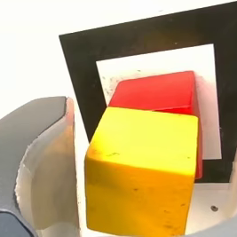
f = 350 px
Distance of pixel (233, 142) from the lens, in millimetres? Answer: 206mm
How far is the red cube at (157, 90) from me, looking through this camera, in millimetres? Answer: 178mm
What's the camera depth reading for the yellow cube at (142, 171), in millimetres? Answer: 127mm
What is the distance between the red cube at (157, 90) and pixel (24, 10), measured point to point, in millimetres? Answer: 86mm
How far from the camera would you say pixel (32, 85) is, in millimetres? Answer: 213mm
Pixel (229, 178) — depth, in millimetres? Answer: 217mm
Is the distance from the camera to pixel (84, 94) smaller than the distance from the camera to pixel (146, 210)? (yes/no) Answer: no
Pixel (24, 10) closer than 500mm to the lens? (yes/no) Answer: yes
